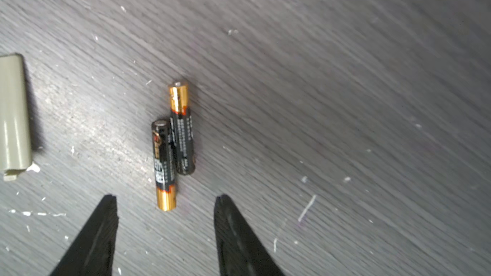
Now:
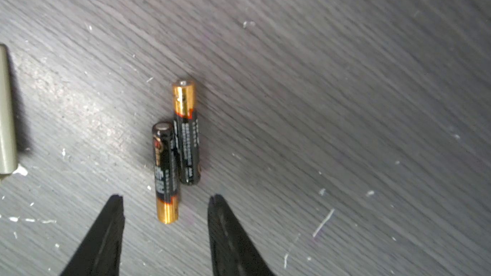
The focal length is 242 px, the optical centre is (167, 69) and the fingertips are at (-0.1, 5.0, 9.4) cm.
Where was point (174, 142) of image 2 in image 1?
[171, 137]
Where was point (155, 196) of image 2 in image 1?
[155, 187]
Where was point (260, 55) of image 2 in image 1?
[244, 59]
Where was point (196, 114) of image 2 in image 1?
[189, 111]
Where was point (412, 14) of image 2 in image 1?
[372, 21]
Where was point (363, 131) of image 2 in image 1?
[337, 123]
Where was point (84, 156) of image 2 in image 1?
[91, 152]
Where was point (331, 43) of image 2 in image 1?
[304, 46]
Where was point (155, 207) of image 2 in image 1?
[156, 197]
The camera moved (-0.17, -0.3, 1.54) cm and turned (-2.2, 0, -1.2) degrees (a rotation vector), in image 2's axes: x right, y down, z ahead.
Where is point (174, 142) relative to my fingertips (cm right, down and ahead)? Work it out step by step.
Same point in image 1: (171, 137)
Lens distortion: small
Without the rotation = (171, 137) rotated by (2.2, 0, 1.2) degrees = (170, 127)
Parallax in y = 127 − 142 = -15 px
Pixels from centre = 127 − 69 = 58 px
Depth = (focal length × move down − pixels from centre × move ahead) ÷ parallax = (242 × (-0.3) − 58 × 1.54) ÷ (-15) = (-72.6 − 89.32) ÷ (-15) = -161.92 ÷ (-15) = 10.8 cm
Right of the camera ≈ 0.4 cm
Down from the camera ≈ 3.1 cm
From the fingertips = (right, down, depth) − fingertips = (0.4, 3.1, 10.8) − (-0.1, 5.0, 9.4) = (0.5, -1.9, 1.4) cm
Between the fingers? no
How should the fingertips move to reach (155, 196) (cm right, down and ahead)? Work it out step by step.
Same point in image 1: (155, 187)
Lens distortion: small
Without the rotation = (155, 187) rotated by (2.2, 0, 1.2) degrees = (153, 175)
Parallax in y = 175 − 196 = -21 px
Pixels from centre = 175 − 69 = 106 px
Depth = (focal length × move down − pixels from centre × move ahead) ÷ parallax = (242 × (-0.3) − 106 × 1.54) ÷ (-21) = (-72.6 − 163.24) ÷ (-21) = -235.84 ÷ (-21) = 11.2 cm
Right of the camera ≈ -0.5 cm
Down from the camera ≈ 5.5 cm
From the fingertips = (right, down, depth) − fingertips = (-0.5, 5.5, 11.2) − (-0.1, 5.0, 9.4) = (-0.4, 0.5, 1.8) cm
Between the fingers? maybe
